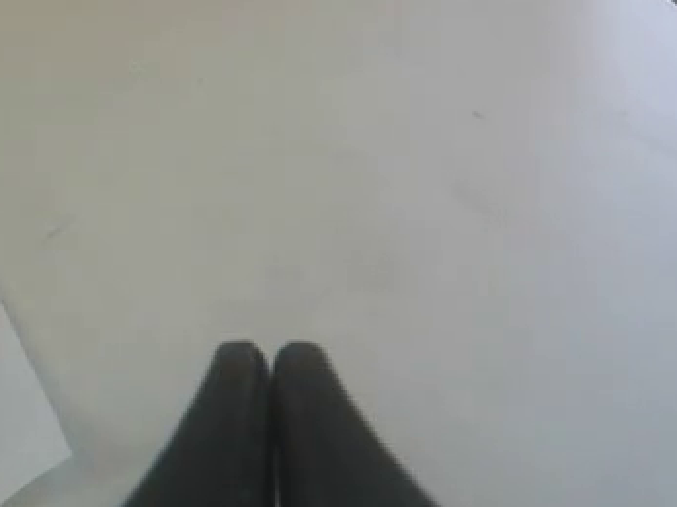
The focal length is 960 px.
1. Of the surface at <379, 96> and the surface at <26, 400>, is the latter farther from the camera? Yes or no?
No.
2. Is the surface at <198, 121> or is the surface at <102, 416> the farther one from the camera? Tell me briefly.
The surface at <198, 121>, I'd say.
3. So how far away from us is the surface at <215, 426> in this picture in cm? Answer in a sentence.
The surface at <215, 426> sits about 9.6 centimetres away.
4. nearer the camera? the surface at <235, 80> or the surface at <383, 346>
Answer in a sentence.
The surface at <383, 346> is in front.
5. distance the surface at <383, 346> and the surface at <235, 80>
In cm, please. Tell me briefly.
roughly 19.4 centimetres
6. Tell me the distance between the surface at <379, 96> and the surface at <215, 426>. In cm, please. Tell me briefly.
roughly 36.2 centimetres
